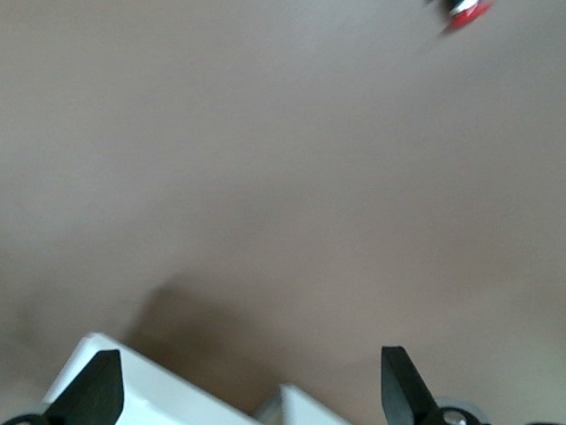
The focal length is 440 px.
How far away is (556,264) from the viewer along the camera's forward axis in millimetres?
517

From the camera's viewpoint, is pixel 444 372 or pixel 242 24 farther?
pixel 444 372

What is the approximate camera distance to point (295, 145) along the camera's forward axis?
0.471 metres

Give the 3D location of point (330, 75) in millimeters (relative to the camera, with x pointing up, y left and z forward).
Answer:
(143, -50, 455)

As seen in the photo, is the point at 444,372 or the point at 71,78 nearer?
the point at 71,78

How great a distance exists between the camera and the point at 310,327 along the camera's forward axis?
1.710 feet

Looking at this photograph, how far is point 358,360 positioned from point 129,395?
267 mm

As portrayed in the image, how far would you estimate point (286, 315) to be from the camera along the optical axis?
516 mm

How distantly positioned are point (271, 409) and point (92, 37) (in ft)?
1.502

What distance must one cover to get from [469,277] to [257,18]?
373mm

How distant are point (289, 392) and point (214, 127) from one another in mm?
318

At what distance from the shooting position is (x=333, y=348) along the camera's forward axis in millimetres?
529

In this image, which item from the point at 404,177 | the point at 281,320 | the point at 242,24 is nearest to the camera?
the point at 242,24

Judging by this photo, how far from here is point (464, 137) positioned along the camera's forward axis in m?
0.476

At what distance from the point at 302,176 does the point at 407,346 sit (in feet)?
0.799

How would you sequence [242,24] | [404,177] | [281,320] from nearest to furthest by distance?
[242,24] < [404,177] < [281,320]

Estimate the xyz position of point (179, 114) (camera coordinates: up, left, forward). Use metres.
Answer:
(0.103, 0.109, 0.459)

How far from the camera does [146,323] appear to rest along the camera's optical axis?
0.510 m

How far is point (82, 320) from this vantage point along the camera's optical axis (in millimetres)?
506

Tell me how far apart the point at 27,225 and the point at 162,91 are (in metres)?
0.209

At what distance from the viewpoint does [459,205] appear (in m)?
0.494

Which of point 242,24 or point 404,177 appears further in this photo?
point 404,177

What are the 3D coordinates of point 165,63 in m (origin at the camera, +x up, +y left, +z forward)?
(0.154, 0.121, 0.446)
